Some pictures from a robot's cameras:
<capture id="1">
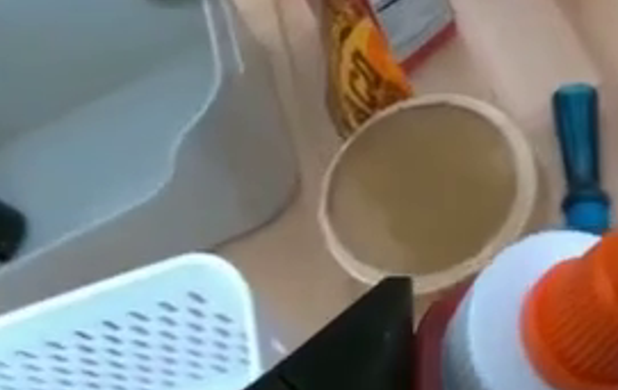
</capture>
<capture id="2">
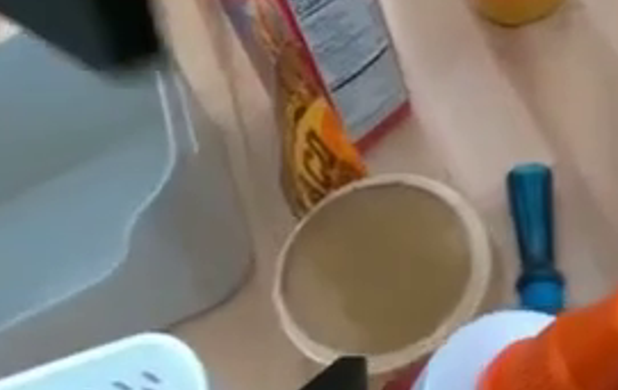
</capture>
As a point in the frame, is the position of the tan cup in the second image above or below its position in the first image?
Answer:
Below
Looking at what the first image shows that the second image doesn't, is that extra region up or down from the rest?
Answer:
Down
